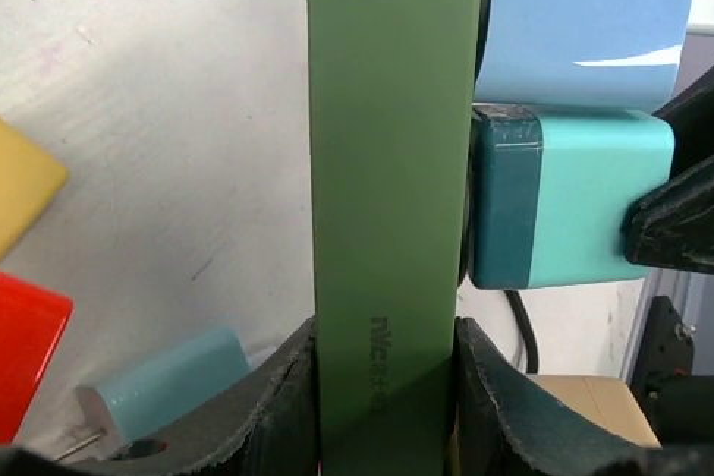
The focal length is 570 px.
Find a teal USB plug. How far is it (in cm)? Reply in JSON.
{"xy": [560, 173], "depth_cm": 12.4}
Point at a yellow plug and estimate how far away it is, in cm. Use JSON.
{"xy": [3, 180], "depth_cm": 14.5}
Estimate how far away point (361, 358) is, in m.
0.115
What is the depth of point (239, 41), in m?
0.235
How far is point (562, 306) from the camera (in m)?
0.377
